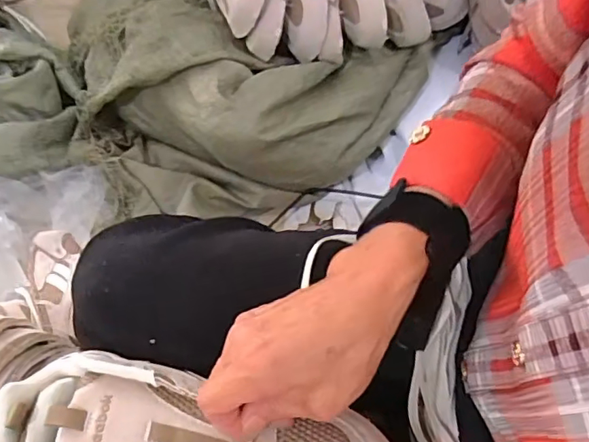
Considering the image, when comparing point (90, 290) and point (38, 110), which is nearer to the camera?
point (90, 290)

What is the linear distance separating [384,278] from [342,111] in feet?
1.829

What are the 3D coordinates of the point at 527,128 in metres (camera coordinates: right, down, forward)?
(0.126, -0.049, 0.312)

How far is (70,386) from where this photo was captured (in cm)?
31.1

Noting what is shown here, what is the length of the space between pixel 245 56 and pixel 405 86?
251 millimetres

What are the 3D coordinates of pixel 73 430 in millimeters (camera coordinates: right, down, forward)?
(-123, 116, 267)

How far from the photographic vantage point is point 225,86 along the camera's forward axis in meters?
0.752

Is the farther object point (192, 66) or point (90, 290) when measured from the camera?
point (192, 66)

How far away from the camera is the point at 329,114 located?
2.574 ft

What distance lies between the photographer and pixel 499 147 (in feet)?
0.998

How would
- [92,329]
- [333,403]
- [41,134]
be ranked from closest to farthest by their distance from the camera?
[333,403] < [92,329] < [41,134]

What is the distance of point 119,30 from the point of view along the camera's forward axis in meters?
0.912

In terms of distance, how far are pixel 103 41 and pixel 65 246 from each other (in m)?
0.454

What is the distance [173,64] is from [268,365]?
2.108ft

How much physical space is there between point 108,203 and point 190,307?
60.1 centimetres

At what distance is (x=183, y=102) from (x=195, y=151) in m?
0.107

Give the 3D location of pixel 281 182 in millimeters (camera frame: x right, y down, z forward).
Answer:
(-24, -58, 829)

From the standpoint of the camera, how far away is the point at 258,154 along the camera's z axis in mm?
768

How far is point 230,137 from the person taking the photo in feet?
2.416

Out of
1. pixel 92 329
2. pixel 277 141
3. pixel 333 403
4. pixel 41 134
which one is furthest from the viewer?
pixel 41 134

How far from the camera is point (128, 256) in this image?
12.65 inches

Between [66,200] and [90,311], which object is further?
[66,200]

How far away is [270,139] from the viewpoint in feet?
2.456
